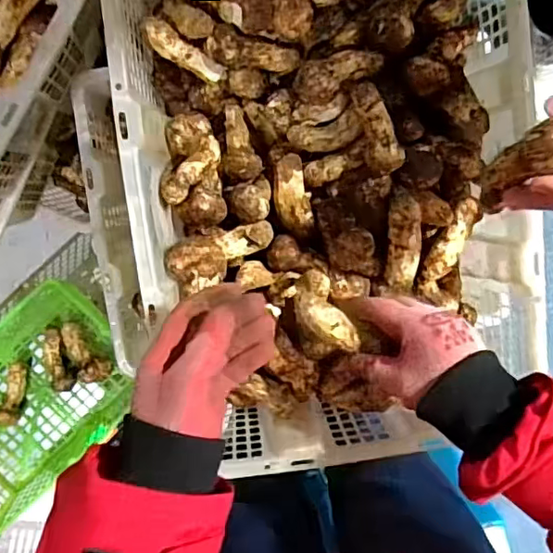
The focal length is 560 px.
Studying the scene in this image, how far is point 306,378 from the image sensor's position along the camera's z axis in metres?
0.56

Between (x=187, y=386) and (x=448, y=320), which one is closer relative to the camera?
(x=187, y=386)

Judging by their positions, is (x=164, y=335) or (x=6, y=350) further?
(x=6, y=350)

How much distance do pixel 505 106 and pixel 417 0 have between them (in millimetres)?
125

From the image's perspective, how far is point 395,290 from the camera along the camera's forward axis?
562mm

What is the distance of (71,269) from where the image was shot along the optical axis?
37.25 inches

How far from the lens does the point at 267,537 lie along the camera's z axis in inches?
24.59

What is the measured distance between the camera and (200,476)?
1.241 feet

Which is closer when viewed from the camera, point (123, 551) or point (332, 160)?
point (123, 551)

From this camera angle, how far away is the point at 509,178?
38.0 cm

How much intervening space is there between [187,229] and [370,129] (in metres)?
0.24

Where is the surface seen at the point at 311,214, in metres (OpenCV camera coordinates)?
(0.035, -0.061, 0.552)

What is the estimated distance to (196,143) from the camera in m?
0.54

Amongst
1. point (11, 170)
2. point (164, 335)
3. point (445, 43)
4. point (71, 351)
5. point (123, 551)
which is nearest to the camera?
point (123, 551)

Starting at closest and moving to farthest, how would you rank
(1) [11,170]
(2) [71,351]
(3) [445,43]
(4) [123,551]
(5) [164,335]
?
(4) [123,551] < (5) [164,335] < (3) [445,43] < (1) [11,170] < (2) [71,351]

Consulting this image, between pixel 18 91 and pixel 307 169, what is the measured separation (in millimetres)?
260

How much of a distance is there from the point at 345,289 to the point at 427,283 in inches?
3.21

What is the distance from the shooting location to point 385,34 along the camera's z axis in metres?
0.50

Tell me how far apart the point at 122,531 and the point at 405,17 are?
1.490 feet

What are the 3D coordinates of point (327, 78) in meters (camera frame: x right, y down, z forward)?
(0.045, -0.174, 0.494)

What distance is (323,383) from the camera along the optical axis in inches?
22.47

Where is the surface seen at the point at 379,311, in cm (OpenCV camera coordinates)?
(8.2, 2.8, 45.1)

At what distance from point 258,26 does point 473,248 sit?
0.30 meters
